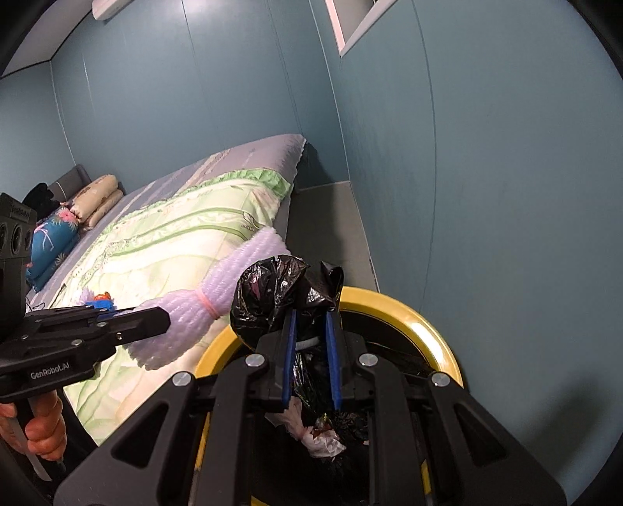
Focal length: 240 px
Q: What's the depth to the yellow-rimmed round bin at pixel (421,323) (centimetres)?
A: about 22cm
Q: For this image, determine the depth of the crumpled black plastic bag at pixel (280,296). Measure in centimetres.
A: about 11cm
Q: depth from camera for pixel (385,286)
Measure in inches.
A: about 30in
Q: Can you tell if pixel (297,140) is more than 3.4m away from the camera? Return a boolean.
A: false
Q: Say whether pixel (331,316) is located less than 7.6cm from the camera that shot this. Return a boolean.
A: false
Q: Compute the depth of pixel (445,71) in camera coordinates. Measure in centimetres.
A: about 13cm
